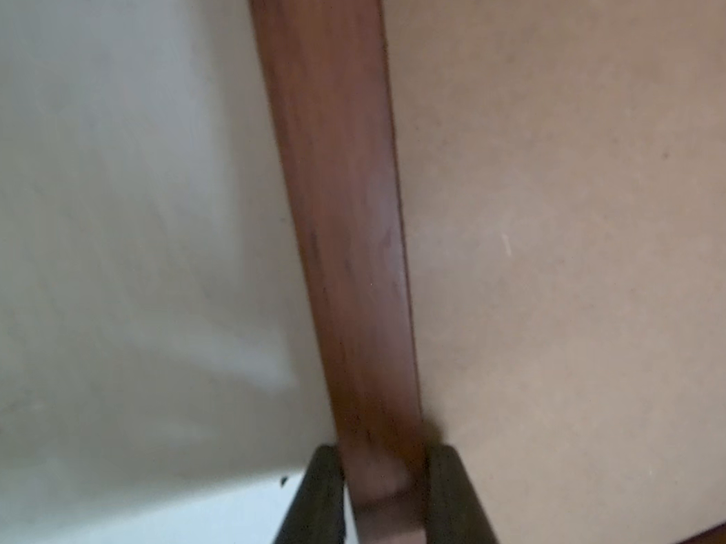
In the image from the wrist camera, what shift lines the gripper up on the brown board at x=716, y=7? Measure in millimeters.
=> 54 mm right and 82 mm up
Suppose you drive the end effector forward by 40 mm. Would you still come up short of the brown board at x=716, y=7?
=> no
